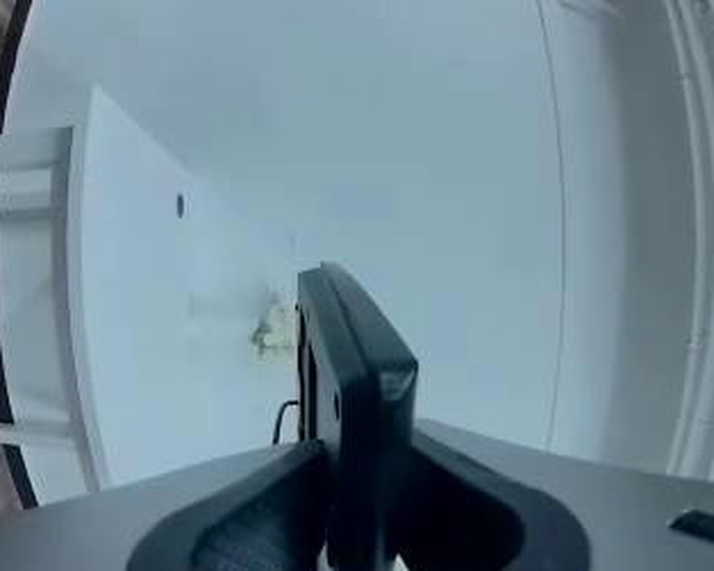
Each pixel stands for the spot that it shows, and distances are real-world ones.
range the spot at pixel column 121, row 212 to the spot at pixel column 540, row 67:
5.6 ft
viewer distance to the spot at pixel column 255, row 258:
3.5 ft
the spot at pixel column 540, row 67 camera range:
4.2 ft
